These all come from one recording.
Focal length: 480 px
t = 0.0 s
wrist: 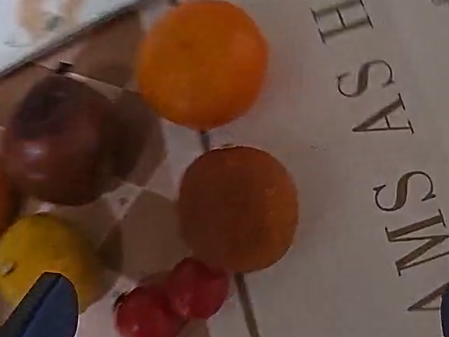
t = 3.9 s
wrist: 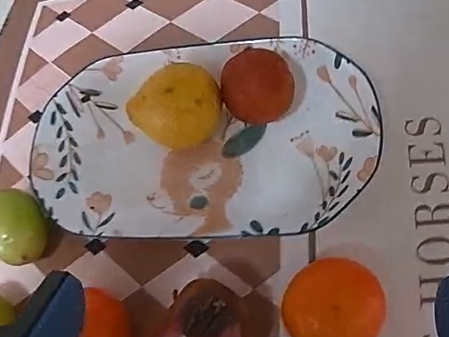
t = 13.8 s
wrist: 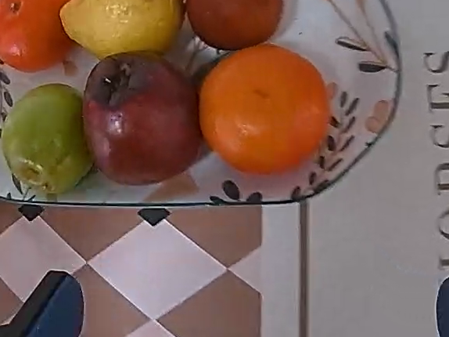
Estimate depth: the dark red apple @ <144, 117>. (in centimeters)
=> 21.7 centimeters.
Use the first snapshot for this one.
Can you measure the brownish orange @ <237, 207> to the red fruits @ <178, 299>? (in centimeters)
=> 5.5 centimeters.
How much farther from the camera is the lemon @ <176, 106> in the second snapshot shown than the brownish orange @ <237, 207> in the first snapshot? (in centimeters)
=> 13.4 centimeters.
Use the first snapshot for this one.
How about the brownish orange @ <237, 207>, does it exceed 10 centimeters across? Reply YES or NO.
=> NO.
